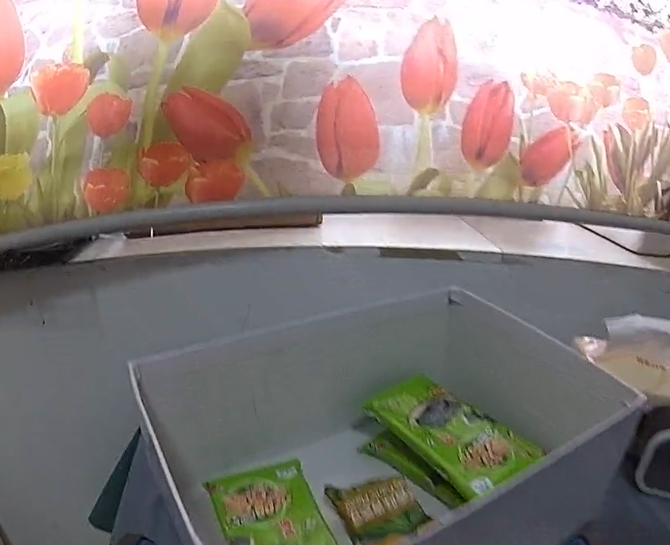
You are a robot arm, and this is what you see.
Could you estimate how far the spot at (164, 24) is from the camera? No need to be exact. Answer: ~15in
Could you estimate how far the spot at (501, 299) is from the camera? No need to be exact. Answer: ~21in
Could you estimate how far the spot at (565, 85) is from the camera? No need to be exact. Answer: ~18in
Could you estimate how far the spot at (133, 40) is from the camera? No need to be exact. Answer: ~15in
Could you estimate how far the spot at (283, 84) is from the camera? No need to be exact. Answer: ~17in
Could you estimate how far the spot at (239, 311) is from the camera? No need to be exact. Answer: ~21in
